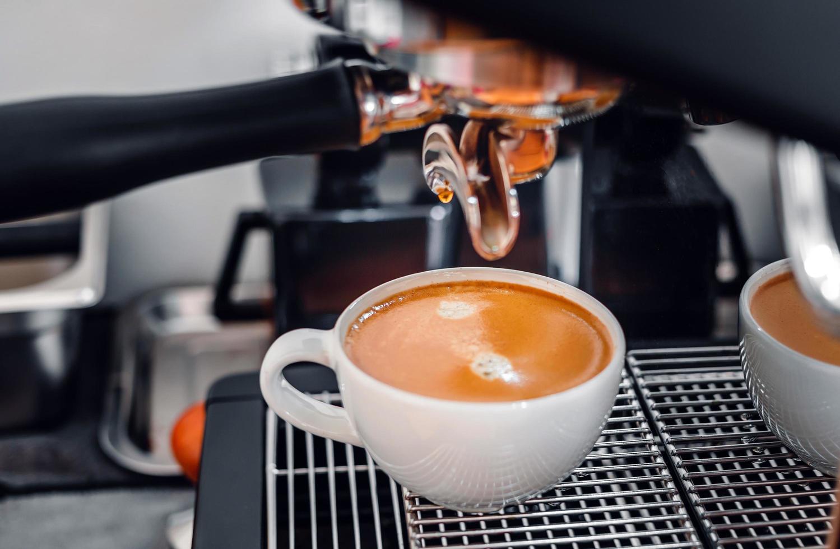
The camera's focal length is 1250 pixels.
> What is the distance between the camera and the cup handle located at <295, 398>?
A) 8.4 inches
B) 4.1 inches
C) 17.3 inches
C
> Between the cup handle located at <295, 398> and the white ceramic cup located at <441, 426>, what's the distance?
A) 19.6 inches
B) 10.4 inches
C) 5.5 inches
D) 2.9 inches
D
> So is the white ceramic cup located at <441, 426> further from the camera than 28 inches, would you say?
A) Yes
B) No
B
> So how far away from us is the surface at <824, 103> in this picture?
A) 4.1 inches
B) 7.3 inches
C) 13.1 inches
C
